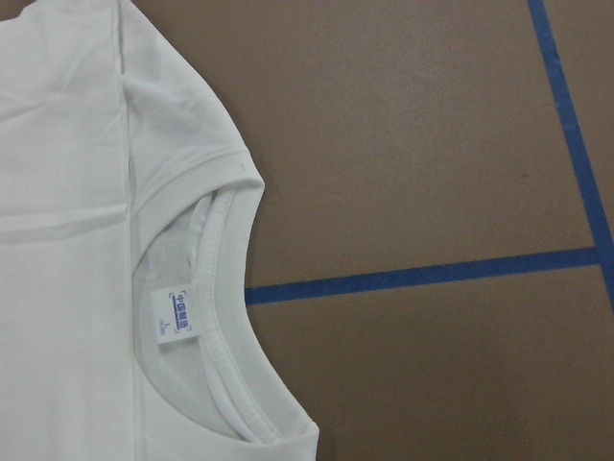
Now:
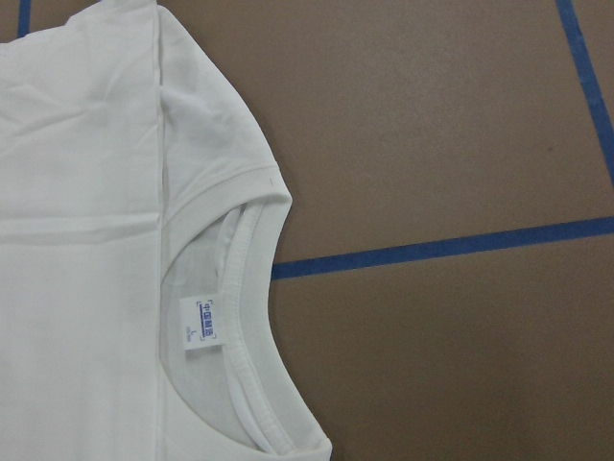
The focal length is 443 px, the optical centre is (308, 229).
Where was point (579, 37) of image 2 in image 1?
[556, 61]
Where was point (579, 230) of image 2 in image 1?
[552, 262]
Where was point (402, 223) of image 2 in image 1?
[371, 249]
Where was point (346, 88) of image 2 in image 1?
[317, 106]
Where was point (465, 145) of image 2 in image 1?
[438, 169]
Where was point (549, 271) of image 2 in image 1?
[520, 303]
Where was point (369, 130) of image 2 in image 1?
[340, 150]
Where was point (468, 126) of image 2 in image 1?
[441, 149]
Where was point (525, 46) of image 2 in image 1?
[501, 68]
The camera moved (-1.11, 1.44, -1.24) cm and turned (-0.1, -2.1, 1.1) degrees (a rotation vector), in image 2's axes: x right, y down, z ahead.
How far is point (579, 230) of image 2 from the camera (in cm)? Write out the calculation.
Match in image 1: (552, 262)
Lens distortion: small
With the camera's turn undone = (552, 262) rotated by (0.1, 2.1, -1.1) degrees = (574, 257)
Shift in y = 257 - 230 = 27 px
Pixels from centre = 257 - 229 = 28 px
Depth = (focal length · move down - pixels from centre · move ahead) / shift = (443 · 1.44 - 28 · (-1.24)) / 27 = (637.92 - (-34.72)) / 27 = 672.64 / 27 = 24.9 cm
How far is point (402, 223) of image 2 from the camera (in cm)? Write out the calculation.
Match in image 1: (371, 249)
Lens distortion: small
With the camera's turn undone = (371, 249) rotated by (0.1, 2.1, -1.1) degrees = (388, 247)
Shift in y = 247 - 223 = 24 px
Pixels from centre = 247 - 229 = 18 px
Depth = (focal length · move down - pixels from centre · move ahead) / shift = (443 · 1.44 - 18 · (-1.24)) / 24 = (637.92 - (-22.32)) / 24 = 660.24 / 24 = 27.5 cm
